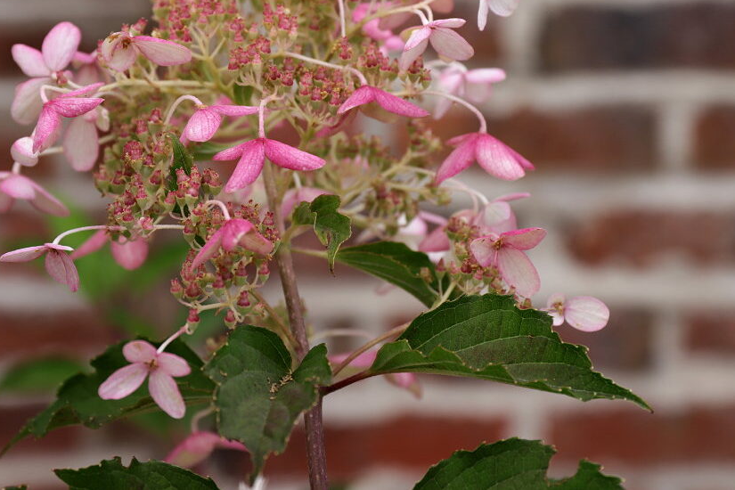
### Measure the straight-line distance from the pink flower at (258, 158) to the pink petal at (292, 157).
About 0.010 m.

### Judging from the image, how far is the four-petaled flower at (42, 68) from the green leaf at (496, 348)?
Roughly 0.178 m.

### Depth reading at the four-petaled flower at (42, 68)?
Roughly 0.466 m from the viewpoint.

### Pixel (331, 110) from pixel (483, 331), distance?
Approximately 0.084 m.

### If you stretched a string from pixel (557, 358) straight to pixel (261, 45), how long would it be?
Close to 0.133 m.

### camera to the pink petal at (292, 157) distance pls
Depth: 0.409 m.

